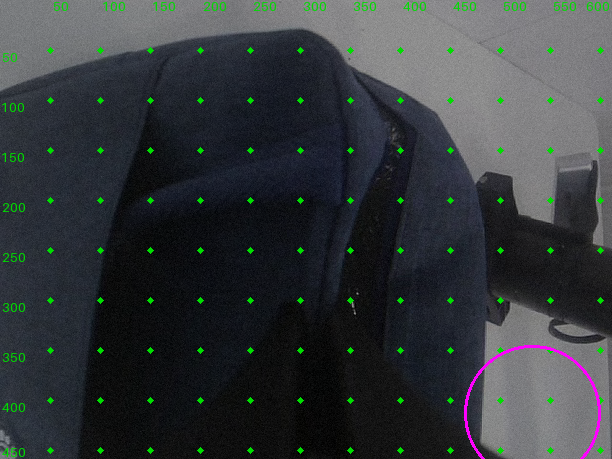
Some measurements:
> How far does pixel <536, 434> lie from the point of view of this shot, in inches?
About 22.4 in.
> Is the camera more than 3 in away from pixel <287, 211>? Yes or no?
Yes.
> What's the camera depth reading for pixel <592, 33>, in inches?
About 21.2 in.
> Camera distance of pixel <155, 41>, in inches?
About 11.9 in.
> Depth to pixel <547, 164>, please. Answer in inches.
About 25.9 in.
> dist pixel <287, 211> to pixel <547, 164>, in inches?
About 25.4 in.
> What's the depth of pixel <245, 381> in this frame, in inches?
About 3.2 in.
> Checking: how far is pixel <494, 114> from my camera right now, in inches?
About 22.7 in.
